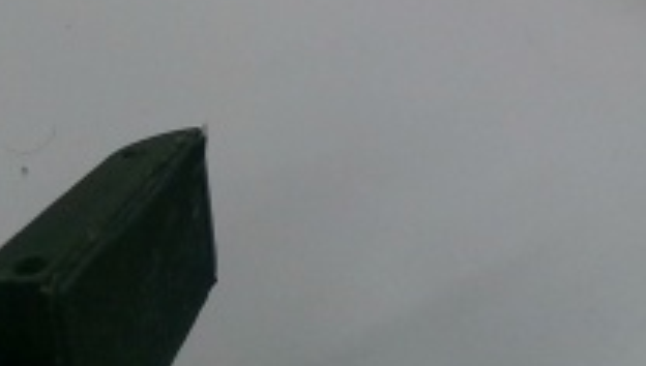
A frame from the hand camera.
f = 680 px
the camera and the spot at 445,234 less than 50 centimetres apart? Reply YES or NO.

YES

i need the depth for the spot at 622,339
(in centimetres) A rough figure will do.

18

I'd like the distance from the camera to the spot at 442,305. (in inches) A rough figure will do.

7

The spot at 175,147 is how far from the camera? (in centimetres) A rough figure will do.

9

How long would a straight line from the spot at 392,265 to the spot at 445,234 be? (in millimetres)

20

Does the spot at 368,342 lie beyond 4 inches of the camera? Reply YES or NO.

YES

